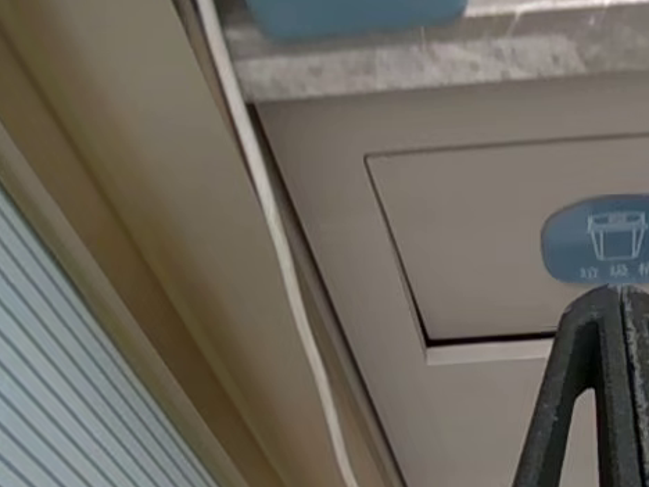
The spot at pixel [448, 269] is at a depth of 24.1in.
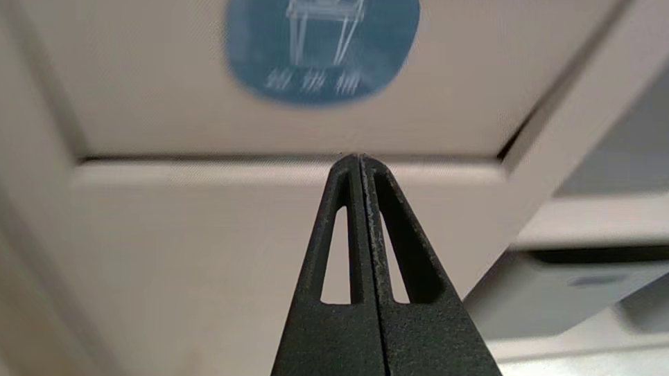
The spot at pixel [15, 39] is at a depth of 8.0in.
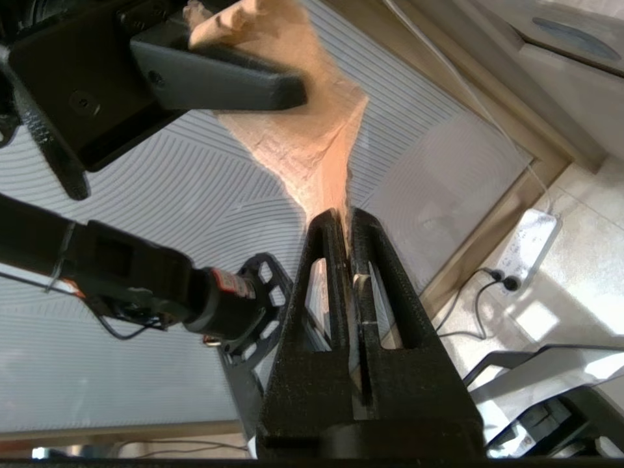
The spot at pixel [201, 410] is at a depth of 46.8in.
